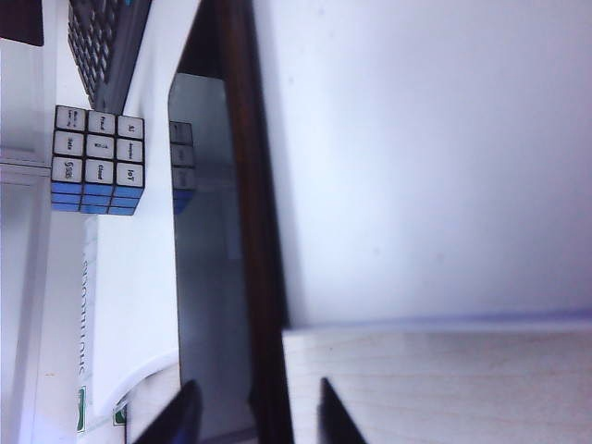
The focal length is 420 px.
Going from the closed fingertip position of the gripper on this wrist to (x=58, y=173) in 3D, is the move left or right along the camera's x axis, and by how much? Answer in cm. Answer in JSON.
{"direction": "left", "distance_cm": 14.7}

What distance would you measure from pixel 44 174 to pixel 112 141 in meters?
0.655

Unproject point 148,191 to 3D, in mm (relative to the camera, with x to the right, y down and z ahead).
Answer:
(-107, -20, 296)

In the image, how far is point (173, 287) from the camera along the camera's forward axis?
0.739ft

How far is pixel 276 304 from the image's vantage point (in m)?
0.113

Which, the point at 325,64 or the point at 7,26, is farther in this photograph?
the point at 7,26

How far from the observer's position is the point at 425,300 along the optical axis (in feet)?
0.237

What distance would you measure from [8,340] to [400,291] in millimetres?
847

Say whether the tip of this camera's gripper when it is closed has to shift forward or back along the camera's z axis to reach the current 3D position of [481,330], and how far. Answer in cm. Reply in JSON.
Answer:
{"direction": "forward", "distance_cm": 2.4}

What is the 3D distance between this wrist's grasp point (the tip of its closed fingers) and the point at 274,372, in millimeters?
11

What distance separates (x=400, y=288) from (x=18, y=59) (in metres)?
0.696

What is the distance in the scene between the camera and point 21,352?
2.350 ft

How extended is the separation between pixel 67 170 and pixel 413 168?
26.4 cm

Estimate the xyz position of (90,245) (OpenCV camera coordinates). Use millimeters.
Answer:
(-363, 43, 728)

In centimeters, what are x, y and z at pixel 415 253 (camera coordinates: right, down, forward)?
(2.0, 0.6, 7.4)

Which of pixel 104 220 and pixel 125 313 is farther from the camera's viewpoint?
pixel 104 220

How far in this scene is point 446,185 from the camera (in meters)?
0.068

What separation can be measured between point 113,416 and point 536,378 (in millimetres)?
655

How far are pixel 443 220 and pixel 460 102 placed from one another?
0.062 feet

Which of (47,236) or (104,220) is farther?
(47,236)

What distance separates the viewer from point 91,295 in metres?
0.683

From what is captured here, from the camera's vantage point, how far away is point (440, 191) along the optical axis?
7.0cm

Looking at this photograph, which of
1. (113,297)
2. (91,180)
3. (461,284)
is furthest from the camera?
(113,297)

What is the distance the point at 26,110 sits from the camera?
0.690 meters

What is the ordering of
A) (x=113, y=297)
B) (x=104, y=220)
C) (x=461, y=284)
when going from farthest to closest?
(x=104, y=220) → (x=113, y=297) → (x=461, y=284)

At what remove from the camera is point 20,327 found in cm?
73.0

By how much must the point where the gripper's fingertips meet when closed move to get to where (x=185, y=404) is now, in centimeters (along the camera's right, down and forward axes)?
(-1.4, -0.1, -1.2)
